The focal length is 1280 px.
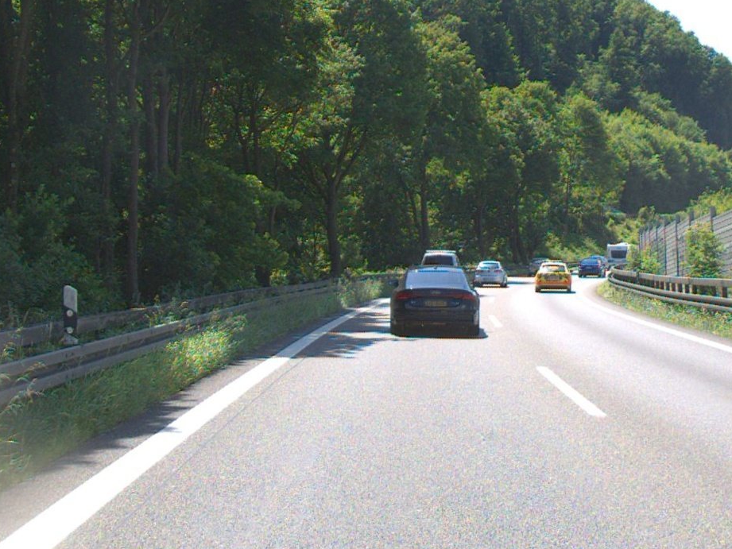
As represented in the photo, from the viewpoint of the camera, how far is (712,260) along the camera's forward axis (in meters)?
35.7

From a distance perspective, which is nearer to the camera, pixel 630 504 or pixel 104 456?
pixel 630 504

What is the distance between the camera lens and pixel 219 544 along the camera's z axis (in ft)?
22.7

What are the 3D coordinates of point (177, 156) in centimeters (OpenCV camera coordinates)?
(-599, -361, 4115)

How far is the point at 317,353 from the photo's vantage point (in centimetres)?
2094

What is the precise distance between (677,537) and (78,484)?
3.97 metres

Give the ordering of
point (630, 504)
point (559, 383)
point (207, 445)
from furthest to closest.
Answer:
point (559, 383) > point (207, 445) > point (630, 504)

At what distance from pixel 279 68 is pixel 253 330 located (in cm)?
2287

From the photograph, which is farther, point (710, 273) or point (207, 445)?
point (710, 273)

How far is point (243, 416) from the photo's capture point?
1268cm

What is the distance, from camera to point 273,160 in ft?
172

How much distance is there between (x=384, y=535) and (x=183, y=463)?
9.33 feet

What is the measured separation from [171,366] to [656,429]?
6.02m

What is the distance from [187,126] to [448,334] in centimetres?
1959

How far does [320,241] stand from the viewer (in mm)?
68960

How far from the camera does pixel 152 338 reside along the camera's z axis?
16236 mm

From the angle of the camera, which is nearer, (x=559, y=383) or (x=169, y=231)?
(x=559, y=383)

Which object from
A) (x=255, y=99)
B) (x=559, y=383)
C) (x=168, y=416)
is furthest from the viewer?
(x=255, y=99)

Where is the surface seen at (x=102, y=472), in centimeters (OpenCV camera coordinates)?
(-190, 136, 938)

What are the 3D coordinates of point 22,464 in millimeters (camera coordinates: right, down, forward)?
(-2424, 1279, 9202)

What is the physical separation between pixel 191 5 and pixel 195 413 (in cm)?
2258

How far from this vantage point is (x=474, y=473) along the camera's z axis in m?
9.18

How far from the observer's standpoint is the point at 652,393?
15208 mm
